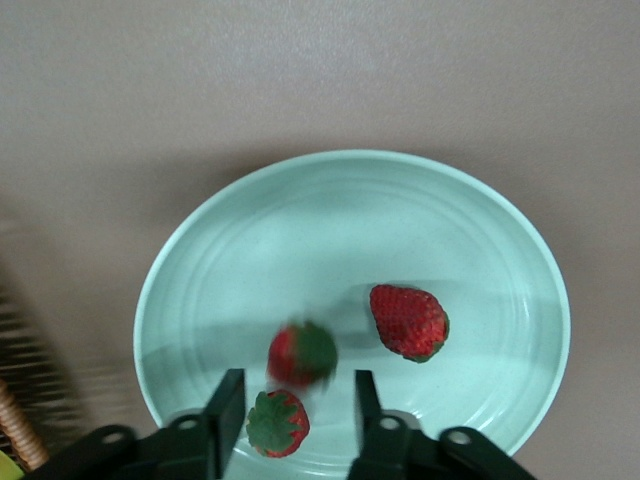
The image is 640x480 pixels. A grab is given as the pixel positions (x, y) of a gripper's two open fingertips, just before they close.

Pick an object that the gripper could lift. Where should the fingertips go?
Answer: [[353, 333], [463, 293]]

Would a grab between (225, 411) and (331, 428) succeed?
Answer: Yes

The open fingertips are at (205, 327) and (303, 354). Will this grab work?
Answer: No

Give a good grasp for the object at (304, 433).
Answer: [[222, 394], [339, 423]]

